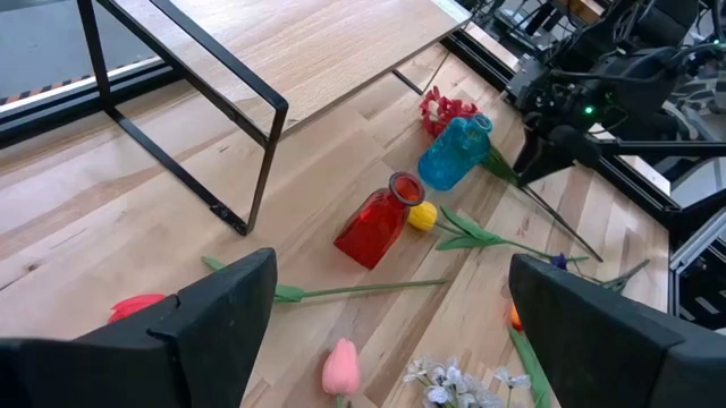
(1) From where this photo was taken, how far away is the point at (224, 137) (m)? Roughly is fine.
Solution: 0.42 metres or so.
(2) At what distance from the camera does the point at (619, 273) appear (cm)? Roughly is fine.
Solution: Roughly 57 centimetres from the viewpoint.
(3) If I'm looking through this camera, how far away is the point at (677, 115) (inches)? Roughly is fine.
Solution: It's 71 inches away.
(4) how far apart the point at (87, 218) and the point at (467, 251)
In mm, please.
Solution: I'd say 412 millimetres.
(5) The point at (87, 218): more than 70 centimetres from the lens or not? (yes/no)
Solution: no
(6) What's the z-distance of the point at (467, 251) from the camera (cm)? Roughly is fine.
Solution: 48 centimetres, roughly.
